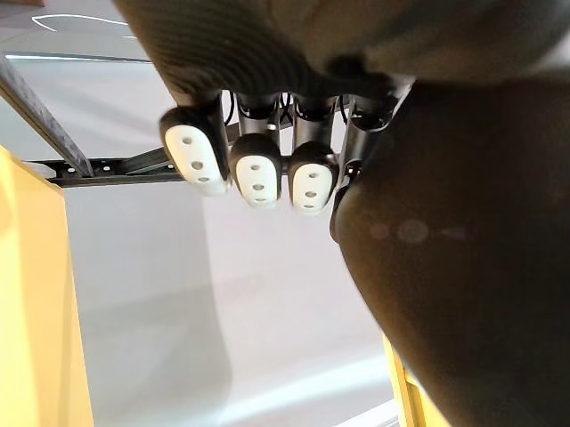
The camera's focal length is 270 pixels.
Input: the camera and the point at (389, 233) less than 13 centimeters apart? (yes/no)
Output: Yes.
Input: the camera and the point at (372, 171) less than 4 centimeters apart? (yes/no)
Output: No.
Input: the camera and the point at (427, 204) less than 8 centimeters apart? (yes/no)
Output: Yes.
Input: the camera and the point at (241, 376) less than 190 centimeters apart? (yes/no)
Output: Yes.
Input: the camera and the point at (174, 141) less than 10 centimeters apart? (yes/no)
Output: Yes.
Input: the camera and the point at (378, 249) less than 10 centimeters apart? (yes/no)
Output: Yes.
